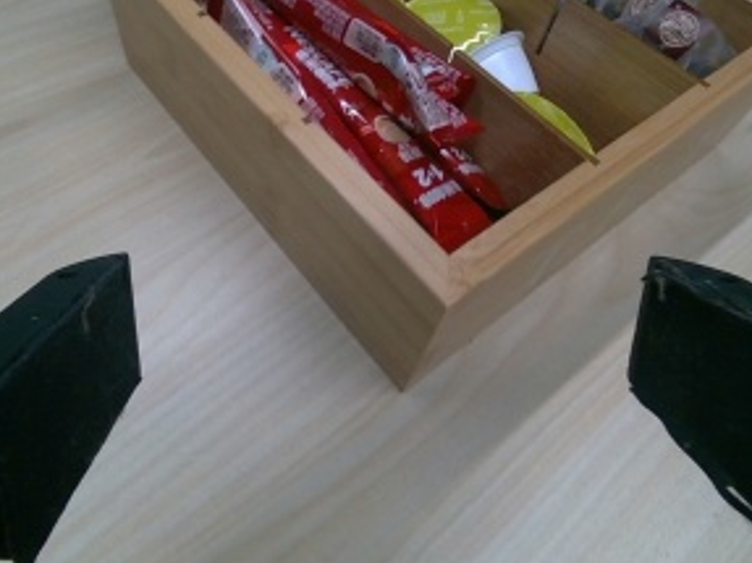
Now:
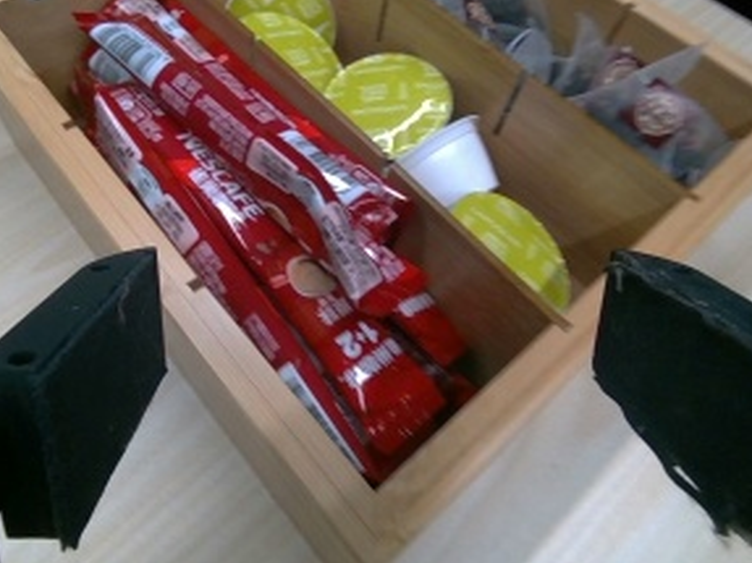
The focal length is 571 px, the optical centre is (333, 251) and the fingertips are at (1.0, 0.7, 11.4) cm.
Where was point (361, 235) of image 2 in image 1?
[434, 94]
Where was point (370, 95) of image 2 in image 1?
[432, 19]
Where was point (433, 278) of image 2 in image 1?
[486, 147]
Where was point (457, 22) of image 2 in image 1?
out of view
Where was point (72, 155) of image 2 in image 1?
[206, 34]
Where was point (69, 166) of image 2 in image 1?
[205, 41]
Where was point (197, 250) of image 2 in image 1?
[306, 102]
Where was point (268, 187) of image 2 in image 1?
[360, 59]
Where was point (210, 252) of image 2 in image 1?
[315, 105]
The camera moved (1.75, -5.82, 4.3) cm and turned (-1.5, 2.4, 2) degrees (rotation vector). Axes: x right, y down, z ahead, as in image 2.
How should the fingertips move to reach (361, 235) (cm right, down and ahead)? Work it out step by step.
Same point in image 1: (434, 94)
Lens distortion: small
With the camera's turn undone = (434, 94) rotated by (1.5, -2.4, -2) degrees = (404, 76)
Disparity in y = 76 - 235 = -159 px
Pixels from centre = 76 - 251 = -175 px
Depth = (focal length * move down - pixels from centre * move ahead) / disparity = (571 * (-5.82) - (-175) * 4.3) / (-159) = (-3323.22 - (-752.5)) / (-159) = -2570.72 / (-159) = 16.2 cm
Right of the camera = (x - centre x) * depth / focal length = (361 - 333) * 16.2 / 571 = 0.8 cm
Down from the camera = (y - centre y) * depth / focal length = (235 - 251) * 16.2 / 571 = -0.5 cm
Offset = (right, down, depth) - fingertips = (0.8, -0.5, 16.2) - (1.0, 0.7, 11.4) = (-0.2, -1.2, 4.8) cm
If I closed now, would that point be between the fingertips? no
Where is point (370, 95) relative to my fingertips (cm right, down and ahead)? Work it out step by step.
Same point in image 1: (432, 19)
Lens distortion: small
With the camera's turn undone = (432, 19) rotated by (1.5, -2.4, -2) degrees = (400, 0)
Disparity in y = 0 - 95 = -95 px
Pixels from centre = 0 - 251 = -251 px
Depth = (focal length * move down - pixels from centre * move ahead) / disparity = (571 * (-5.82) - (-251) * 4.3) / (-95) = (-3323.22 - (-1079.3)) / (-95) = -2243.92 / (-95) = 23.6 cm
Right of the camera = (x - centre x) * depth / focal length = (370 - 333) * 23.6 / 571 = 1.5 cm
Down from the camera = (y - centre y) * depth / focal length = (95 - 251) * 23.6 / 571 = -6.4 cm
Offset = (right, down, depth) - fingertips = (1.5, -6.4, 23.6) - (1.0, 0.7, 11.4) = (0.5, -7.1, 12.2) cm
If I closed now, would that point be between the fingertips? no
